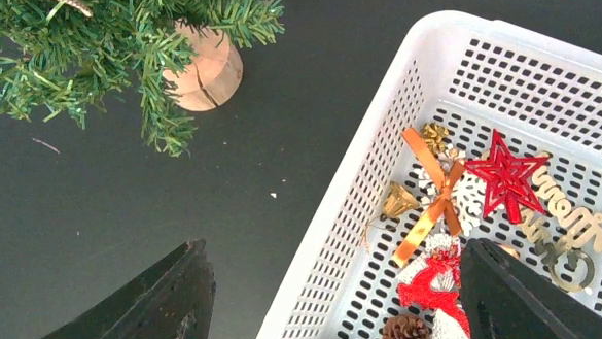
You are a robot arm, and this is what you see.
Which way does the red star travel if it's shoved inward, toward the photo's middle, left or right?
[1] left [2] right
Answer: 1
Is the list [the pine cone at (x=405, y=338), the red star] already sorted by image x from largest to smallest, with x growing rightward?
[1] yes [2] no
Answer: 2
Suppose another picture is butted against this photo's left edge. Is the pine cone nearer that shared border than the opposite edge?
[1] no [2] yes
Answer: 1
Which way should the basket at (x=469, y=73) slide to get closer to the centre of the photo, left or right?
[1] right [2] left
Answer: 2
